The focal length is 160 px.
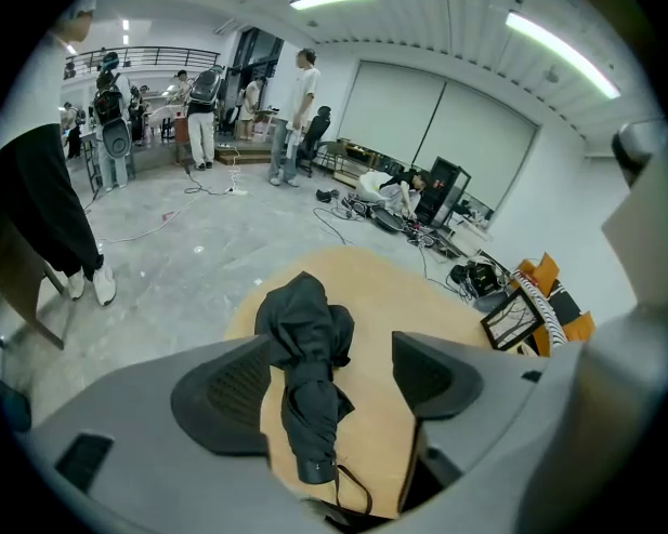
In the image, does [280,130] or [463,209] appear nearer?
[280,130]

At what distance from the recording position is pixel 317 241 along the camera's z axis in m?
1.19

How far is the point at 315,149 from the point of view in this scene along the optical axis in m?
2.21

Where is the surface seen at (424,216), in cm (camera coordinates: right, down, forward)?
(142.1, -77.9, 228.8)

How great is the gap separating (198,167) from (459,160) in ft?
12.90

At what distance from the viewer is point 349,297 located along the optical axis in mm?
310

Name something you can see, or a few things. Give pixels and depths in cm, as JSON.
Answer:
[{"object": "umbrella", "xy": [308, 359], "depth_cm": 16.6}]

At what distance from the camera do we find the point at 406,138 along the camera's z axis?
2.26 meters

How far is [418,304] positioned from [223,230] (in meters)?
1.18

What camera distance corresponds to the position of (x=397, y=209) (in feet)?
6.38

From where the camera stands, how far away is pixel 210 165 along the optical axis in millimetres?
1729

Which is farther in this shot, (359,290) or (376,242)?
(376,242)

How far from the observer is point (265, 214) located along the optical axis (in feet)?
4.13

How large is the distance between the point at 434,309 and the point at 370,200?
1.97m

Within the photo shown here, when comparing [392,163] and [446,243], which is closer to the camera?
[446,243]

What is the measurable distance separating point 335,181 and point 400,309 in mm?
2824

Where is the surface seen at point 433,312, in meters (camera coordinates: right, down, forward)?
(0.231, 0.109, 0.341)

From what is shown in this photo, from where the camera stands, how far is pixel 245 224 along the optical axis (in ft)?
3.59
